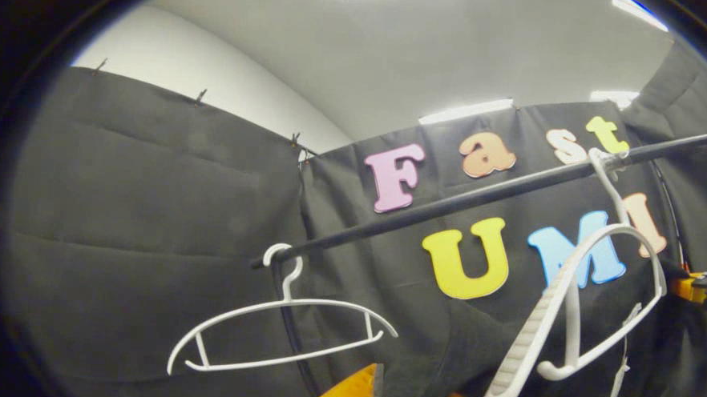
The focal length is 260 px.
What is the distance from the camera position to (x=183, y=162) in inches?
32.06

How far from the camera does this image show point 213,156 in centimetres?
96.5

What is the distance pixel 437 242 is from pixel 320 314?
2.055 feet

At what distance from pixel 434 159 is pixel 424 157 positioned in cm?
5.5

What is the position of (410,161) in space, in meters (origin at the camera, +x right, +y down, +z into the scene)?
(0.275, -0.216, 1.244)

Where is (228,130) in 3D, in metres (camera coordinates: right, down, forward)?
(-0.610, -0.388, 1.104)

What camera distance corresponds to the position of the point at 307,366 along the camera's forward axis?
1.157 feet

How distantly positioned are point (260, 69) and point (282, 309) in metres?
2.26

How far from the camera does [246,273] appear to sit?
2.751 ft

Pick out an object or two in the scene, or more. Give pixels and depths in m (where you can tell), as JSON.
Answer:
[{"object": "black garment", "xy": [435, 358]}, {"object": "white hanger", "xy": [579, 301]}, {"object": "black rail", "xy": [499, 190], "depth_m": 0.250}]

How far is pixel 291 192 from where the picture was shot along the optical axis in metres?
1.30

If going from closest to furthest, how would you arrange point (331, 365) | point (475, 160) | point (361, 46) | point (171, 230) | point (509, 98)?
point (171, 230) < point (331, 365) < point (475, 160) < point (361, 46) < point (509, 98)

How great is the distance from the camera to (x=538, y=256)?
0.79 metres

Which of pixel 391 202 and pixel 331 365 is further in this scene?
pixel 391 202

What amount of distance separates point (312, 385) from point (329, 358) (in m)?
0.68

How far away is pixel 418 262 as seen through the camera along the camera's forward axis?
988 millimetres

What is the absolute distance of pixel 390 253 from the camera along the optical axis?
3.456ft

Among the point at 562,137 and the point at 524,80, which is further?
the point at 524,80
